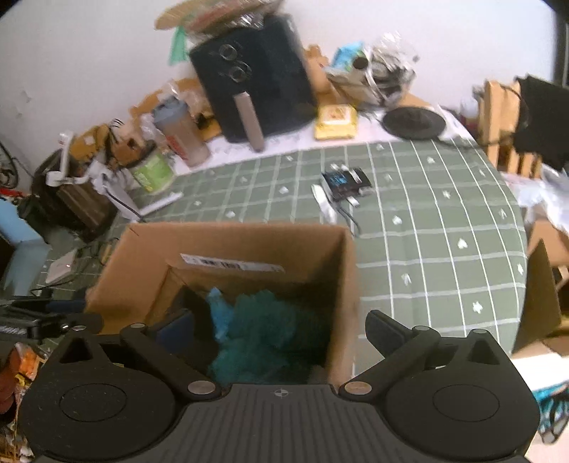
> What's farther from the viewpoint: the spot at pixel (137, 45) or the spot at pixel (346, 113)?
spot at pixel (137, 45)
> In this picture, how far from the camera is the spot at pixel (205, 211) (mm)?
528
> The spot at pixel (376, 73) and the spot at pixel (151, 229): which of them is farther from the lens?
spot at pixel (376, 73)
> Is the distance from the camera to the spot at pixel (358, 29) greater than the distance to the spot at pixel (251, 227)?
Yep.
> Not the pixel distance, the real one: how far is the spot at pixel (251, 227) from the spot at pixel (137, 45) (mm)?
1037
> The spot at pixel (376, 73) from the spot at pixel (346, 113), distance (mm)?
125
